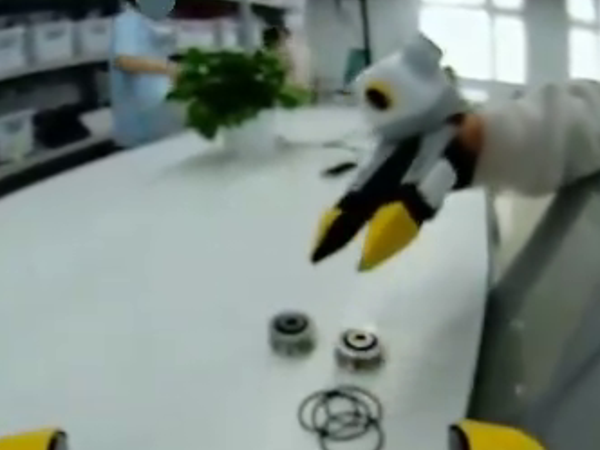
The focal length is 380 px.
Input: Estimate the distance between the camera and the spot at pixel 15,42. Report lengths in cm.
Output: Approx. 155.2 centimeters
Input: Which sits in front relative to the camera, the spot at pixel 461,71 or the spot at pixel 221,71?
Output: The spot at pixel 221,71
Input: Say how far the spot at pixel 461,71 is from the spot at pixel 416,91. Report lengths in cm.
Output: Approx. 517.1 centimeters
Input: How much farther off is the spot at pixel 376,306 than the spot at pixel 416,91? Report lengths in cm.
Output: Approx. 10.5 centimeters
